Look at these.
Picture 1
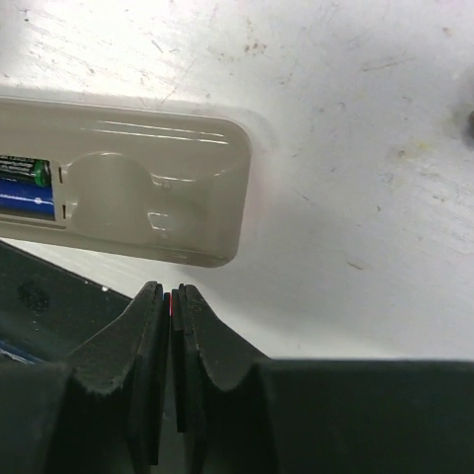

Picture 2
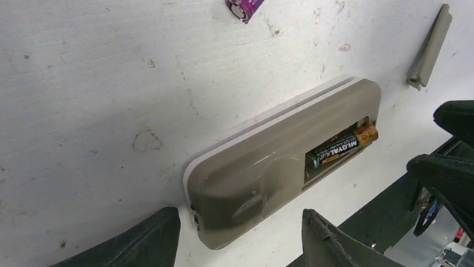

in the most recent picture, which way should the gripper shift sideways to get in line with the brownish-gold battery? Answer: Right
